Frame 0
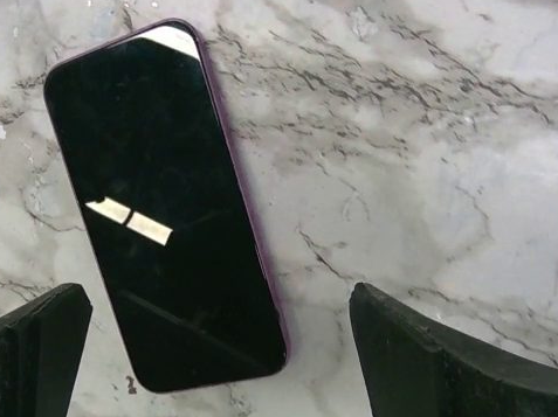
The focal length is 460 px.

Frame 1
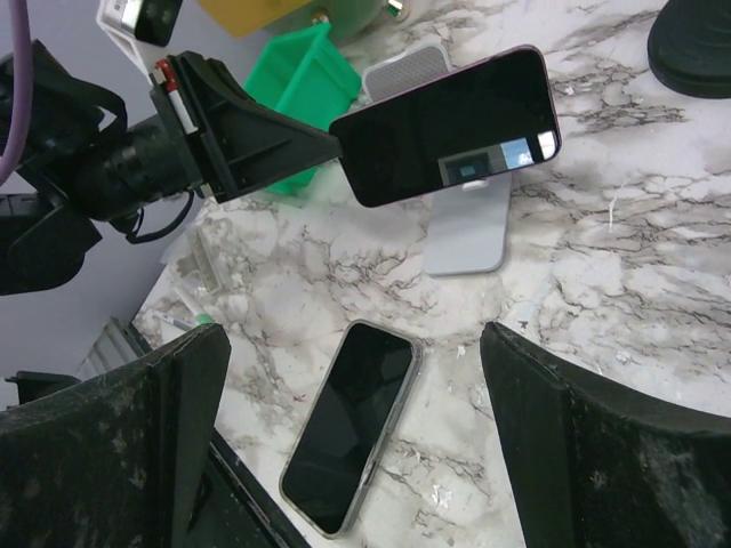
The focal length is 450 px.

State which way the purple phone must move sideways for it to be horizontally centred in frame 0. right
